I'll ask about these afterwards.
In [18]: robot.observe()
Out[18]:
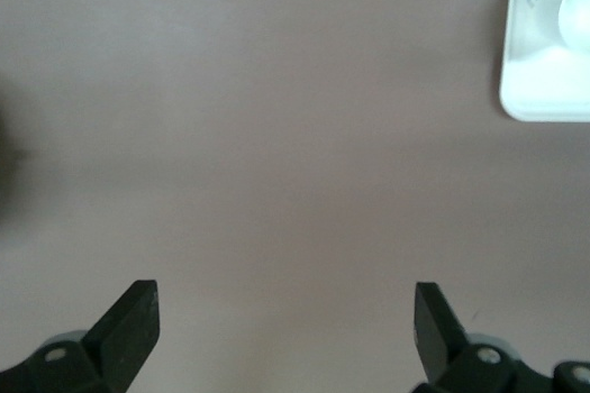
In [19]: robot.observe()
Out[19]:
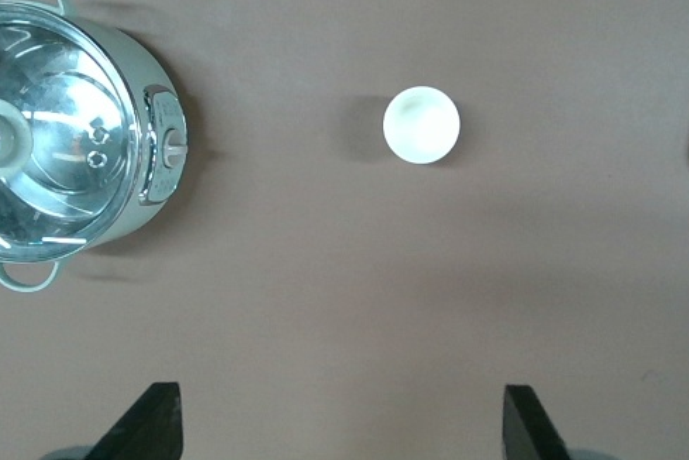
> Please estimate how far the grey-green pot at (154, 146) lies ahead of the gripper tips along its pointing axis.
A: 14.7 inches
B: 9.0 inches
A
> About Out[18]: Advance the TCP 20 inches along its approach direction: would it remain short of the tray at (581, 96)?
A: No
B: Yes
A
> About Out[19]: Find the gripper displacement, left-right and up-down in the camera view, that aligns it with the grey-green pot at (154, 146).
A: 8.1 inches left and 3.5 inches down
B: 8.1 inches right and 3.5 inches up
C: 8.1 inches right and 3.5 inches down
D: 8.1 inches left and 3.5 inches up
D
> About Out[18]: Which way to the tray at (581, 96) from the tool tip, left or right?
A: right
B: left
A
